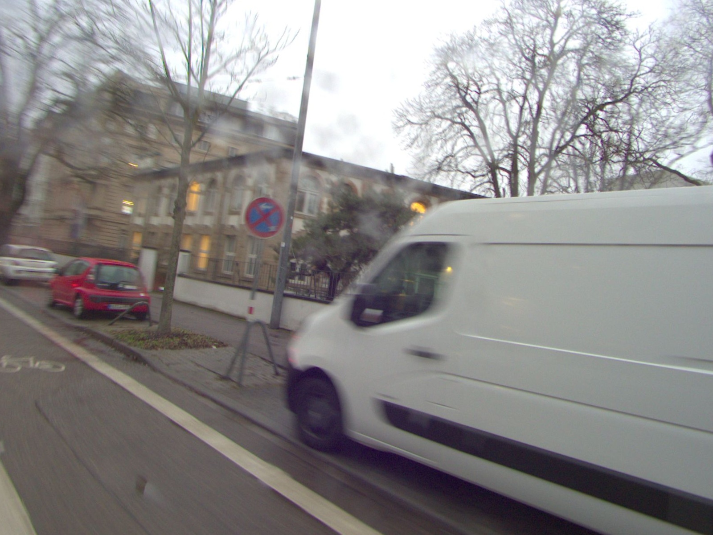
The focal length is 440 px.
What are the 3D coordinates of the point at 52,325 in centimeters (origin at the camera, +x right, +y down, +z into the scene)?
(-638, 117, 921)

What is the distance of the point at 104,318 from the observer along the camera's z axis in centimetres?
1115

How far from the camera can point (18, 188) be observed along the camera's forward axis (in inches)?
843

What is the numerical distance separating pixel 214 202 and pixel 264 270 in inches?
285

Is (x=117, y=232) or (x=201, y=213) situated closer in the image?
(x=201, y=213)

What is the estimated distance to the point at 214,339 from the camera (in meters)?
9.01

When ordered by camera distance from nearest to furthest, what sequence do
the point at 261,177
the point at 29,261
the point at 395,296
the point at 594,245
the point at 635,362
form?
the point at 635,362
the point at 594,245
the point at 395,296
the point at 29,261
the point at 261,177

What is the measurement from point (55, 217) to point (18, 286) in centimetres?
4333

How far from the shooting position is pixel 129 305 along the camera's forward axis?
10929mm

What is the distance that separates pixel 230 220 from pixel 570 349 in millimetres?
25549

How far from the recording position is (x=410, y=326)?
3678 millimetres

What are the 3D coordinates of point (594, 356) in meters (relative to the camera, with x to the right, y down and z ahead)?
(1.50, 0.54, 2.76)

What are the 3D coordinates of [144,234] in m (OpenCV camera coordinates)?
(-16.62, -2.47, 34.53)

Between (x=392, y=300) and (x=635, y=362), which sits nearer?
(x=635, y=362)

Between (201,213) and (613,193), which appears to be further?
(201,213)

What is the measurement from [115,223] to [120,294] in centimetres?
3895

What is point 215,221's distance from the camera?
2768cm

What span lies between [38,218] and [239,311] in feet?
195

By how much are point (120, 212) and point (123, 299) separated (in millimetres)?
39094

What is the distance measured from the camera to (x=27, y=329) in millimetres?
8262

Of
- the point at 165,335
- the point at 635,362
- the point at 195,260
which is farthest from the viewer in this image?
the point at 195,260

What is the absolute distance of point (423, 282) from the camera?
3617 mm

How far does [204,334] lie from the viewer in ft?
33.1
